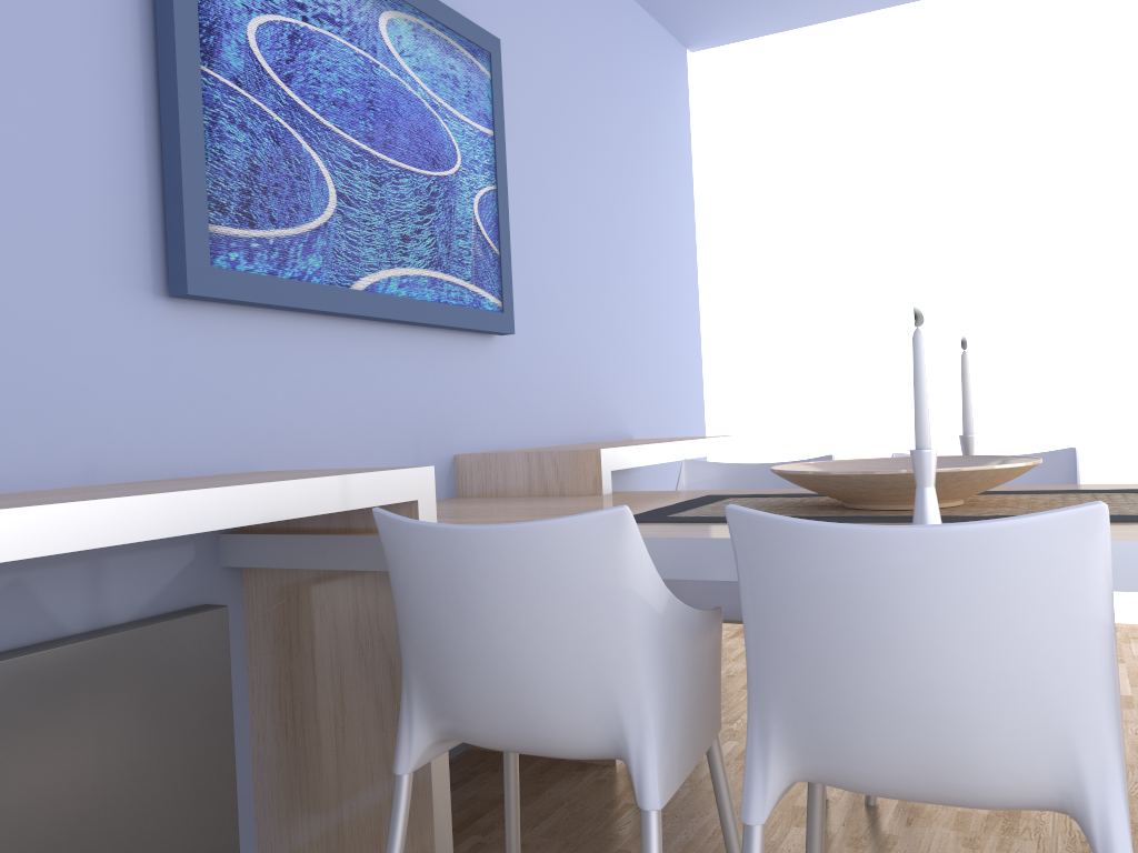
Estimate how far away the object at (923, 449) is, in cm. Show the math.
Endpoints: (919, 309), (927, 525)
Real size: about 33.3 cm
Size in the image = sqrt((927 - 919)^2 + (525 - 309)^2) = 216 px
Focal length: about 990 px
Distance = focal length * real size / size in the image = 990 * 33.3 / 216 = 152.6 cm
